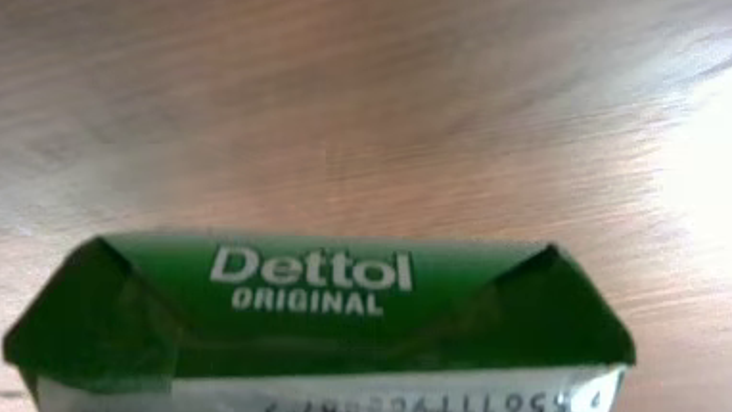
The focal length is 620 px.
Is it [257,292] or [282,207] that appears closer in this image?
[257,292]

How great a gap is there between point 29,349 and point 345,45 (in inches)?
3.11

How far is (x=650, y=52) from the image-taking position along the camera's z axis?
119 millimetres

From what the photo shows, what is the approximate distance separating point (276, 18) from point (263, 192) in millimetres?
37

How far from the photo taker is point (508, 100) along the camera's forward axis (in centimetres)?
12.3

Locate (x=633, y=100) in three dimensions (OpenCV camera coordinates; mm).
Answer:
(52, -20, 125)

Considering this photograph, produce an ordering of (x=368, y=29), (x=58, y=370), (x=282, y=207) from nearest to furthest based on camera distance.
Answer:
(x=58, y=370) → (x=368, y=29) → (x=282, y=207)

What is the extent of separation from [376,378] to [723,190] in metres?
0.117

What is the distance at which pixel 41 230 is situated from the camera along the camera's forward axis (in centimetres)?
13.3

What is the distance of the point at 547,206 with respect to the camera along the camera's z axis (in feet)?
0.455

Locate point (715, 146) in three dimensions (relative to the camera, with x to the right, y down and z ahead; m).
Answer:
(0.072, -0.012, 0.132)

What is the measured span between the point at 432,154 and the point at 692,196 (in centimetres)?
5.9

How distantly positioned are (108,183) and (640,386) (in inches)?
5.99

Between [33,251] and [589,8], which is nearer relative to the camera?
[589,8]

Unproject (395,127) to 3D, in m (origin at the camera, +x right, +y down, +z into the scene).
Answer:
(0.006, -0.015, 0.125)

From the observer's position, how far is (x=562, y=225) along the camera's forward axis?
0.465 ft

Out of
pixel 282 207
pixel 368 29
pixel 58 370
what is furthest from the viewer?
pixel 282 207

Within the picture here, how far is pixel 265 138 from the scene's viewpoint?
0.408 ft

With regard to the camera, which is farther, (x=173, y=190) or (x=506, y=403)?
(x=173, y=190)

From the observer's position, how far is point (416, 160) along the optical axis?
12.9 centimetres

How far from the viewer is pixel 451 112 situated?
0.124 metres

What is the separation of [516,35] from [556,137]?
0.079 ft

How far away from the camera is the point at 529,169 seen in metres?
0.132
